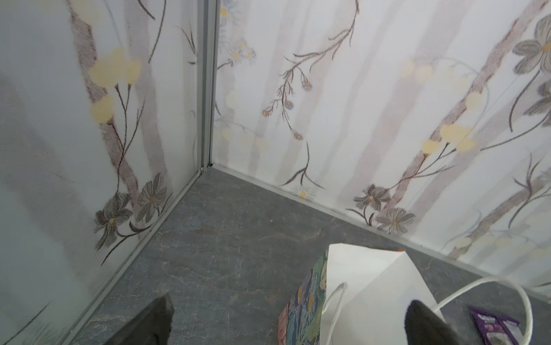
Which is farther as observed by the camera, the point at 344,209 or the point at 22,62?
the point at 344,209

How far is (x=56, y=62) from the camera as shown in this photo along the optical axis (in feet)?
0.887

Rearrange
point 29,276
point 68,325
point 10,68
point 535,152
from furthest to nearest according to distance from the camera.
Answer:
point 535,152, point 68,325, point 29,276, point 10,68

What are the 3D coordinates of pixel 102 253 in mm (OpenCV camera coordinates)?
(-304, 134, 425)

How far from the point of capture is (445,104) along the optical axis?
474 mm

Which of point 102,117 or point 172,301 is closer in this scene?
point 102,117

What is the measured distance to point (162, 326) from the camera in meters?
0.095

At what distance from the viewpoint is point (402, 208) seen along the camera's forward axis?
65.2cm

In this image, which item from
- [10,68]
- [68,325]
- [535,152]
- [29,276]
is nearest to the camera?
[10,68]

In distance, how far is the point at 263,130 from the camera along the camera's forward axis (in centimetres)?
61.5

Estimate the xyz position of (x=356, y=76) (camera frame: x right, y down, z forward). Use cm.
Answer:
(16.9, -18.6, 48.3)

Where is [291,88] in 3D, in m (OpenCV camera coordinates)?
(0.038, -0.176, 0.530)

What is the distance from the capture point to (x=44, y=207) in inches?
12.06

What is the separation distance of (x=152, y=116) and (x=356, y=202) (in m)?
0.552

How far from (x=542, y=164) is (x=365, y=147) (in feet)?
1.249

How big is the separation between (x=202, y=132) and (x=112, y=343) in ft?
1.884

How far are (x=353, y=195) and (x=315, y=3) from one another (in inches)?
17.73

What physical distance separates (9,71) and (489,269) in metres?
1.101

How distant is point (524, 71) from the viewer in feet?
1.348

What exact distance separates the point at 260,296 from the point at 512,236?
2.302 feet

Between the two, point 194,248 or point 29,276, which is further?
point 194,248

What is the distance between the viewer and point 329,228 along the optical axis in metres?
0.645

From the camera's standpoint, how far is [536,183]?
0.521 m
